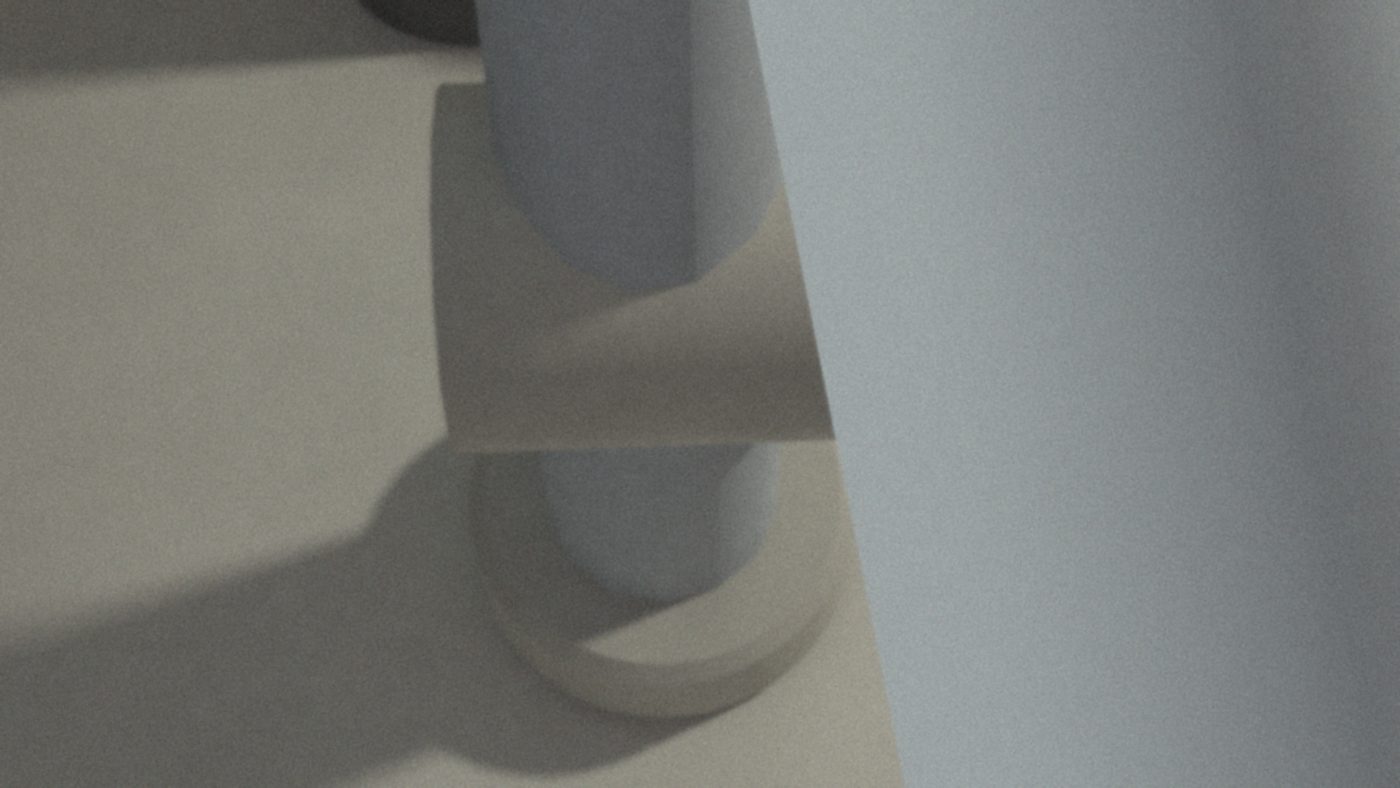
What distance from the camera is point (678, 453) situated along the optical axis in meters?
0.478

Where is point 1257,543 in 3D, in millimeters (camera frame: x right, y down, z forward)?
(36, 10, 152)

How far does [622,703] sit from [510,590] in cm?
4.1

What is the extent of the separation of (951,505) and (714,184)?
24.8 centimetres

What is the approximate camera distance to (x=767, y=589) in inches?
22.11

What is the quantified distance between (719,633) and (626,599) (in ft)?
0.078

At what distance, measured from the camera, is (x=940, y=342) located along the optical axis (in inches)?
6.31

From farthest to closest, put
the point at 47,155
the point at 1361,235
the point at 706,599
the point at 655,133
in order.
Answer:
the point at 47,155
the point at 706,599
the point at 655,133
the point at 1361,235

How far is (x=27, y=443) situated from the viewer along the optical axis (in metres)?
0.616

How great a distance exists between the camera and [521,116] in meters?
0.401

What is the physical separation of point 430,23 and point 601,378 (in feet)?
0.827

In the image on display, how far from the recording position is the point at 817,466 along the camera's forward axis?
574mm

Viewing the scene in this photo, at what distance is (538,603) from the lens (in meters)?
0.560

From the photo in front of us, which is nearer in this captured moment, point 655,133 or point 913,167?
point 913,167

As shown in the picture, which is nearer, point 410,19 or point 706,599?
point 706,599

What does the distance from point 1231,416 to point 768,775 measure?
17.23 inches

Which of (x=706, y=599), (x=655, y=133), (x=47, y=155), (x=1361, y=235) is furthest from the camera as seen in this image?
(x=47, y=155)

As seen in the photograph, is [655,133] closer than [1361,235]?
No

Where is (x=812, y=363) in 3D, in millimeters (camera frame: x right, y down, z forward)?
(21, -6, 430)

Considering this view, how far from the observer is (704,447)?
47.9cm

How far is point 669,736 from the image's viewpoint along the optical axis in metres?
0.583

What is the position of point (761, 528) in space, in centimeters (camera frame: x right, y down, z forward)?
(1.5, 3.2, 55.5)

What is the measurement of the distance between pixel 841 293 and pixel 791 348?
0.259 m
